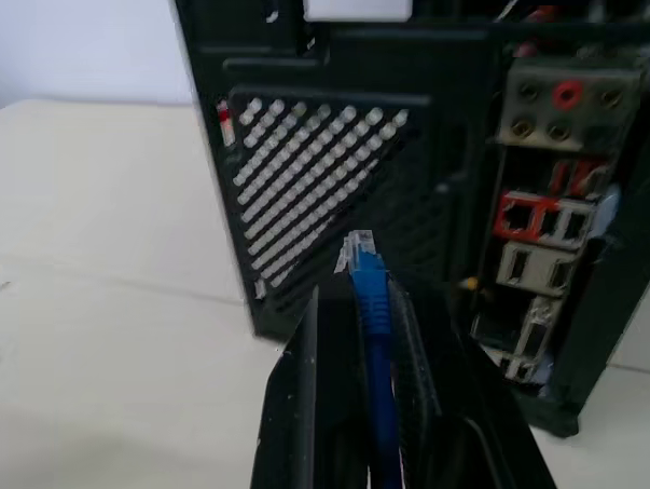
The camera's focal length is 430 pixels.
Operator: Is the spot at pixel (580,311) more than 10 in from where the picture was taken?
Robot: No
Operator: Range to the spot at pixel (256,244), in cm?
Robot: It's about 22.5 cm away.
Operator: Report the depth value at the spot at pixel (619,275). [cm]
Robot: Roughly 15.8 cm.
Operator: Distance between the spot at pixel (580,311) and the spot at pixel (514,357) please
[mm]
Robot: Straight line: 41 mm.
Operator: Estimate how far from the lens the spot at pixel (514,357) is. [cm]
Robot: Looks like 20.1 cm.
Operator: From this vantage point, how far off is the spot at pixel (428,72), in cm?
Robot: I'd say 14.5 cm.
